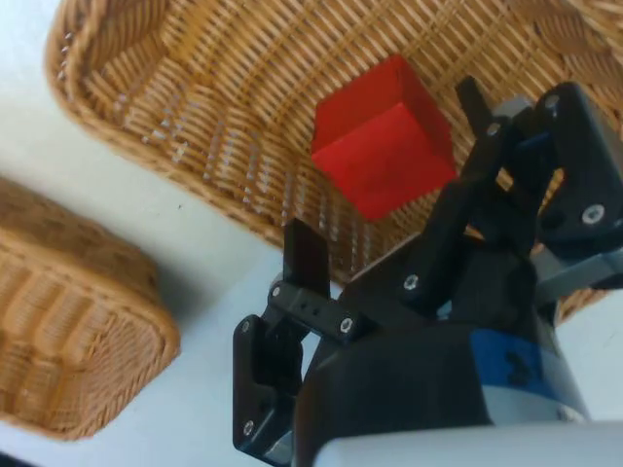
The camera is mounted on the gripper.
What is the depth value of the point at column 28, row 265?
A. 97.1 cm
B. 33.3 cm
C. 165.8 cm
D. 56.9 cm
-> B.
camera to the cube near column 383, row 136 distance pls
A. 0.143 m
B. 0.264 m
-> B.
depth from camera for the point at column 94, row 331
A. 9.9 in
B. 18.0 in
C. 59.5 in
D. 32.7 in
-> B.
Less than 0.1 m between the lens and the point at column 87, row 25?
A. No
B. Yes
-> A.
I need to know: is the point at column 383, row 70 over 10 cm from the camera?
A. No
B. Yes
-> B.
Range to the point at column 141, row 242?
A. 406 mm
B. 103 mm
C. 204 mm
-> A.
